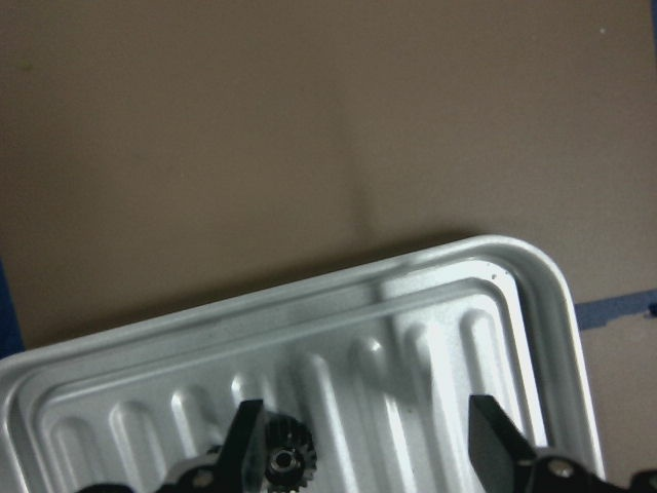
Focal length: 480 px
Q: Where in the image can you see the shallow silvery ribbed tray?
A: (307, 293)
